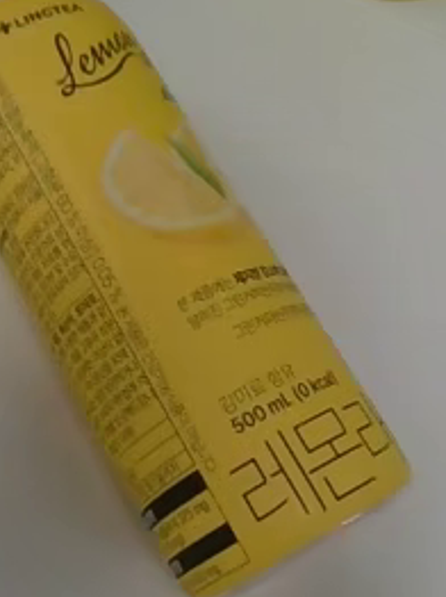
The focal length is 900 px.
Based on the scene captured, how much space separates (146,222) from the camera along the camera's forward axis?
0.212 meters

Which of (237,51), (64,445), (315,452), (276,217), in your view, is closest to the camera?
(315,452)

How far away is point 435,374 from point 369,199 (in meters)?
0.069

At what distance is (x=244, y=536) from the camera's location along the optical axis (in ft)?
0.632

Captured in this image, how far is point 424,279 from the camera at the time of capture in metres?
0.317

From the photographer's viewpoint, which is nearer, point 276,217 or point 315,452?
point 315,452

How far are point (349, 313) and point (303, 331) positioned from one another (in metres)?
0.089

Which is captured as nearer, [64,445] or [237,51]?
[64,445]

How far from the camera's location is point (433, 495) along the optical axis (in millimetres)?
277

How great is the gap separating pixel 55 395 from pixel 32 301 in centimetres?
3.5

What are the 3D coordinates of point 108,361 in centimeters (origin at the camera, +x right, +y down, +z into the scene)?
(-2.7, 1.5, 21.0)

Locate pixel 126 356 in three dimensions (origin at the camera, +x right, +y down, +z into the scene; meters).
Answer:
(-0.023, 0.014, 0.207)

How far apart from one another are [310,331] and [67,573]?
9.0 centimetres

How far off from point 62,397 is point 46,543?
0.136 ft

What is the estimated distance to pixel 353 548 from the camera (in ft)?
0.853

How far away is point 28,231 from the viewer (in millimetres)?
222

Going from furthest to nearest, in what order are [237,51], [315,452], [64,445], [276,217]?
[237,51], [276,217], [64,445], [315,452]

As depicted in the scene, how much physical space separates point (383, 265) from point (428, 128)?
7.2cm

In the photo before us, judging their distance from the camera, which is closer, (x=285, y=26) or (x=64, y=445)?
(x=64, y=445)

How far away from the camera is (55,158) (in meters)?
0.218

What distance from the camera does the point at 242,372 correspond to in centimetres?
20.1

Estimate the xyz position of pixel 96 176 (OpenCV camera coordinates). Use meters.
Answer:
(-0.031, -0.029, 0.216)

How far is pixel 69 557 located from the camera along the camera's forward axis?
232 millimetres
